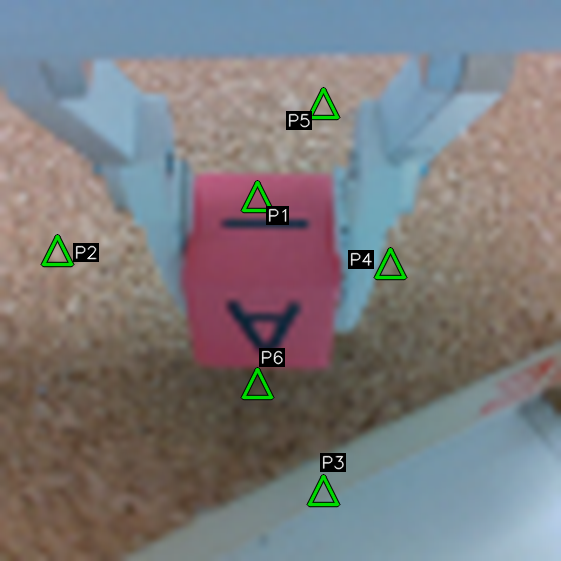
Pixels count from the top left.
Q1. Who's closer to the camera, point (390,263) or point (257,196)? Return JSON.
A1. {"answer": "point (257,196)"}

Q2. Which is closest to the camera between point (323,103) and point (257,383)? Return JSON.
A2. {"answer": "point (257,383)"}

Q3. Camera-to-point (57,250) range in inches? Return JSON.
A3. {"answer_in": 8.9}

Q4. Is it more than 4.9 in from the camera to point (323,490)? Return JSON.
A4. {"answer": true}

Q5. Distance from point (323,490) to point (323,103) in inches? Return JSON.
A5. {"answer_in": 5.7}

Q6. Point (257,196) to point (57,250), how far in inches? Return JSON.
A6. {"answer_in": 3.3}

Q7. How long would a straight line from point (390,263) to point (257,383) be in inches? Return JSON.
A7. {"answer_in": 2.4}

